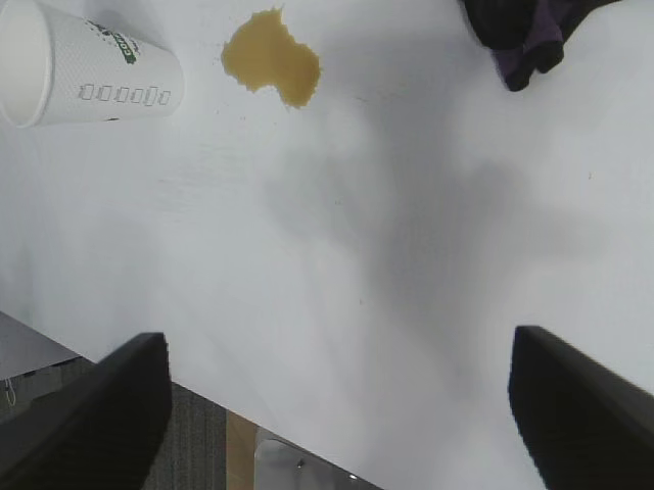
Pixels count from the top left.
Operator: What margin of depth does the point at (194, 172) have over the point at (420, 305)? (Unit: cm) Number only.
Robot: 11.2
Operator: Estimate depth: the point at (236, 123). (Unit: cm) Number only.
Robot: 40.6
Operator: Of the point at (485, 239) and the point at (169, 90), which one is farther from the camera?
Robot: point at (169, 90)
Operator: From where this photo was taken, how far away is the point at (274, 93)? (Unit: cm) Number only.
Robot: 38.2
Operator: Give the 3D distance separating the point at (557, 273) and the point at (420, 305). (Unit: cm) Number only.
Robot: 8.3
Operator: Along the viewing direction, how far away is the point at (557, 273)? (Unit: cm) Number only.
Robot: 28.0
